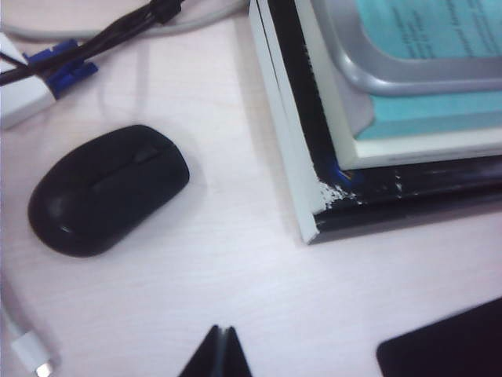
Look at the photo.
Swiping on a touchscreen showing this image from the white power strip near (28, 96) straight over to the black mouse near (110, 182), would the swipe go right or left?
Right
Cutting a strip off one side of this photo to lose the black mouse near (110, 182) but keep the white power strip near (28, 96), which side should I cut, right or left?
Right
